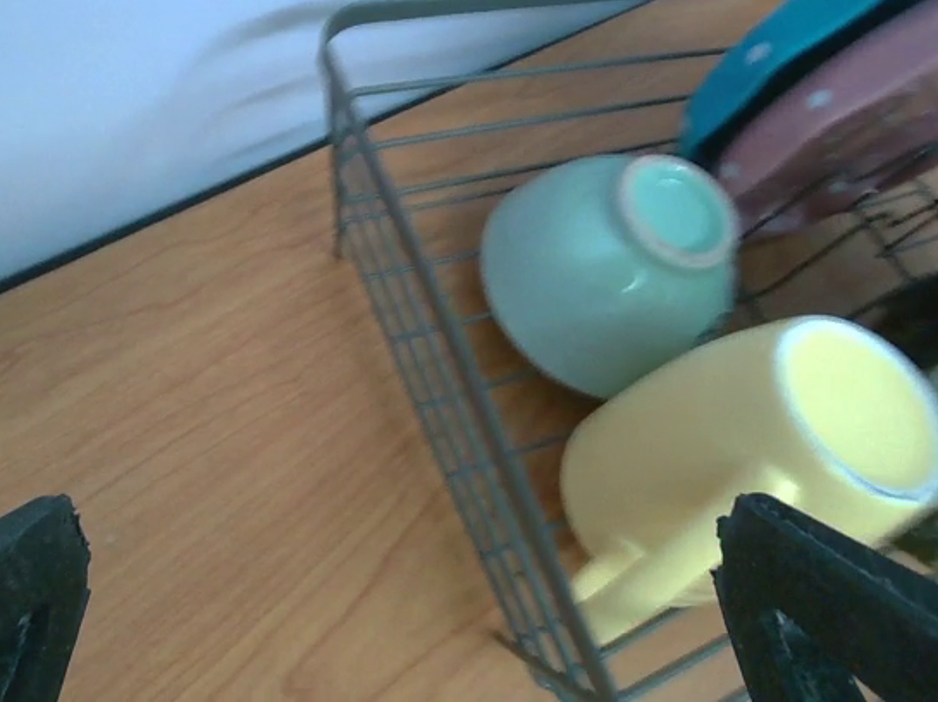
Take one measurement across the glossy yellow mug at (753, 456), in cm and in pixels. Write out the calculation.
Real span ≈ 12.0 cm
Edges: (571, 524), (933, 391)
Span in pixels = √((933 − 571)² + (524 − 391)²) = 386 px
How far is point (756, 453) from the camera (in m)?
0.183
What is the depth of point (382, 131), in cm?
35.9
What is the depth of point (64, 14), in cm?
20.0
